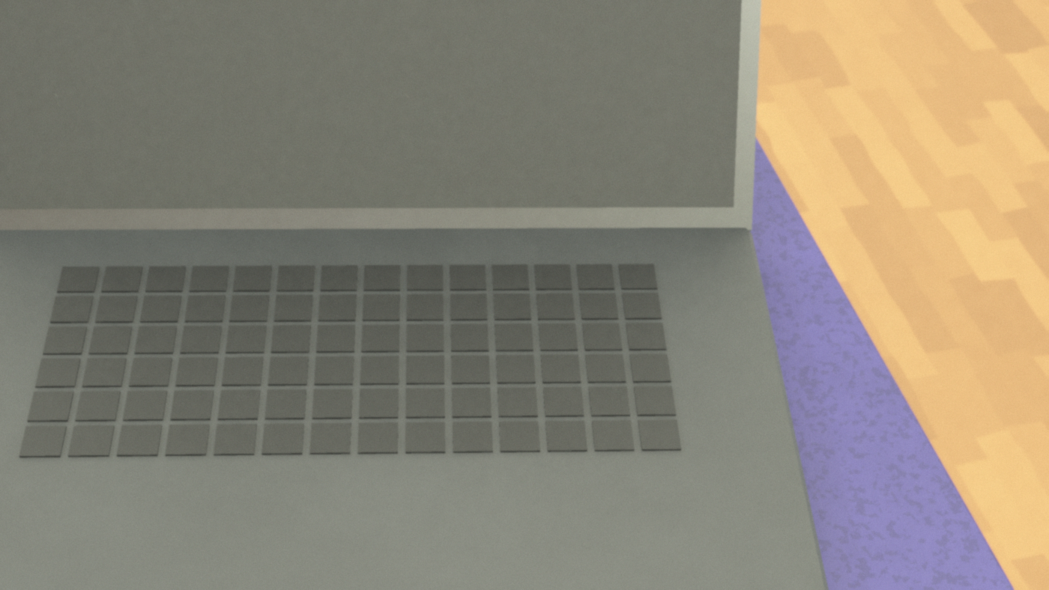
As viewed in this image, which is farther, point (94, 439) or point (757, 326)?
point (757, 326)

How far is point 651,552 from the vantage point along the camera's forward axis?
0.643m

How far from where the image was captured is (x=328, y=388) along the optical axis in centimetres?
69.9

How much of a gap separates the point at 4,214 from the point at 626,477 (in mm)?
310

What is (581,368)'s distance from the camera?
28.08 inches

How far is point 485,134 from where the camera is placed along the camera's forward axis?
765 millimetres

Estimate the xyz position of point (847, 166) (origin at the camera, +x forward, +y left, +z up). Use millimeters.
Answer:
(2257, -431, 172)

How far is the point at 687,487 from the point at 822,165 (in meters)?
1.642

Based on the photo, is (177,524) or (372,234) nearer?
(177,524)

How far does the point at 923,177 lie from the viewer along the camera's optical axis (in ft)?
7.368

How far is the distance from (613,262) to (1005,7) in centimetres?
196.0

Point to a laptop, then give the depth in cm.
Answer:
(388, 299), 73.8 cm

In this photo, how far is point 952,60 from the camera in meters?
2.445

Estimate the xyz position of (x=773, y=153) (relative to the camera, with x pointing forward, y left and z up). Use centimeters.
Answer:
(227.1, -33.5, 19.0)

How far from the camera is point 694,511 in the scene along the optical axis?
2.161ft

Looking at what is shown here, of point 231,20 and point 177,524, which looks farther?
point 231,20

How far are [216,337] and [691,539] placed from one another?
22.1cm

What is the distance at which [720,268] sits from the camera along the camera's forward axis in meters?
0.762
